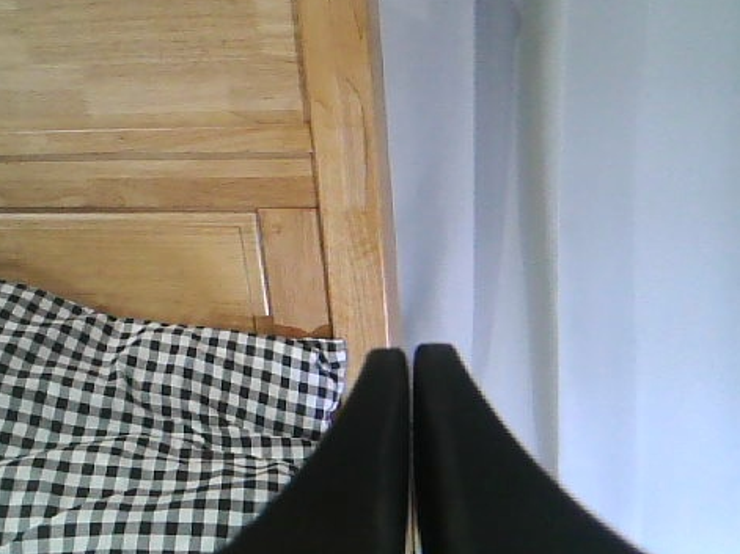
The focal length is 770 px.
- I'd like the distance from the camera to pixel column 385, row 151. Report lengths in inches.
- 28.6 inches
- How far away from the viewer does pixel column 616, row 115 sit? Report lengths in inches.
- 29.3 inches
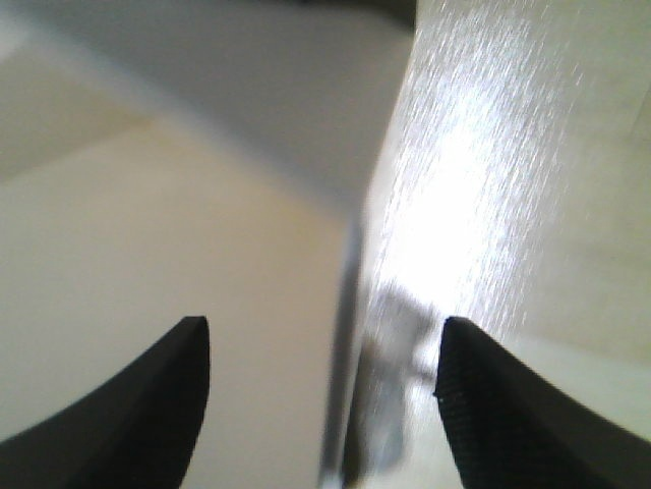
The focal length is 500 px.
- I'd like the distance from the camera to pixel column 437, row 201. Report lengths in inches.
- 21.9 inches
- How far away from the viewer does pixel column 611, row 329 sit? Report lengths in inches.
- 22.0 inches
